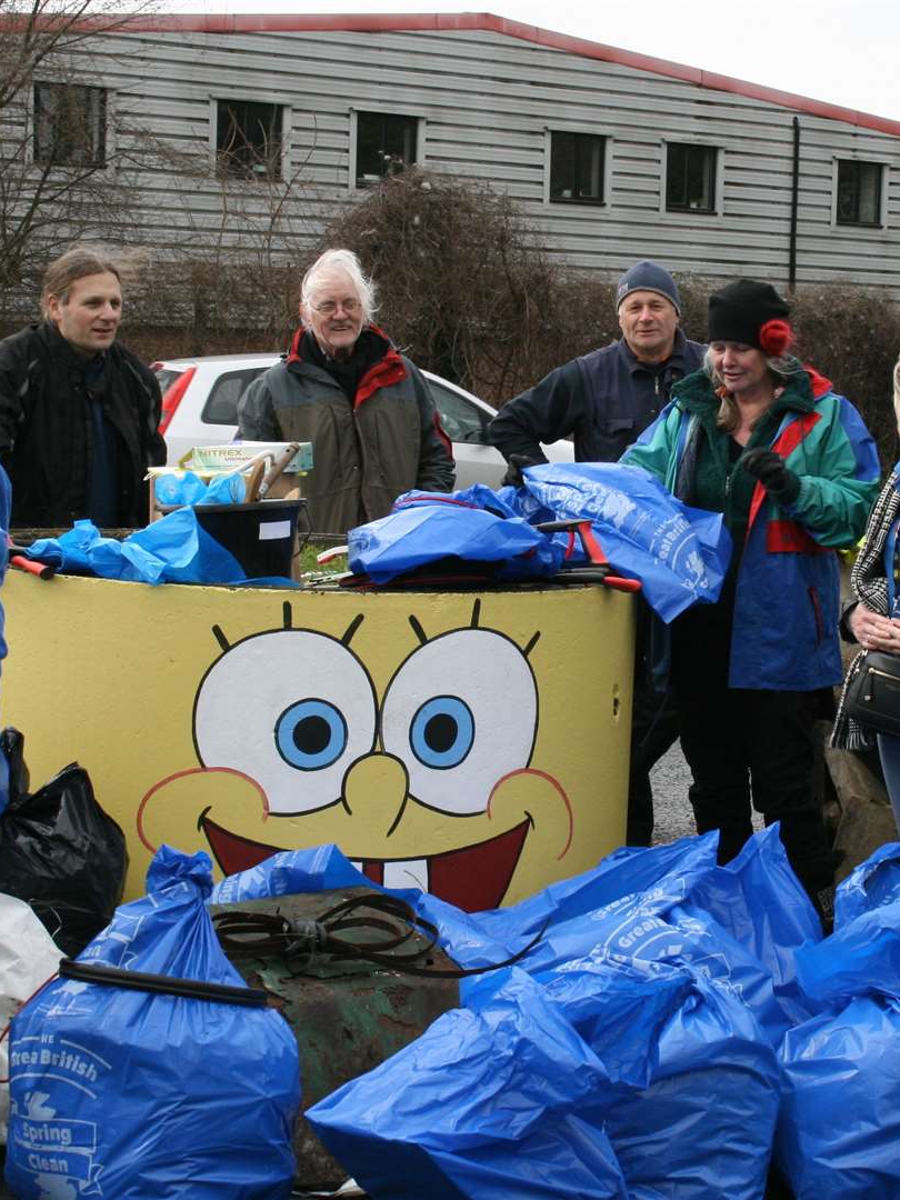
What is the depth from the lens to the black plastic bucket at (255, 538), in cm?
464.5
